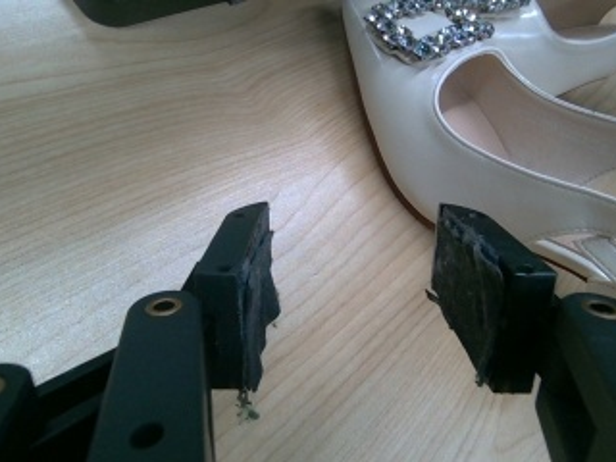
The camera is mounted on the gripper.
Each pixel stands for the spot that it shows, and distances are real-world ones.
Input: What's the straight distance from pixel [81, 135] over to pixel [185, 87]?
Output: 4.7 cm
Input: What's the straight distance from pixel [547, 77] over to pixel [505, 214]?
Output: 10.3 cm
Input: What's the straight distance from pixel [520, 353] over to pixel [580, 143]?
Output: 14.5 cm
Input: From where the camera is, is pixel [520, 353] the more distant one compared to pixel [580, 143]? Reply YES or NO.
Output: NO
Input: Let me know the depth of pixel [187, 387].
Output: 5.5 cm
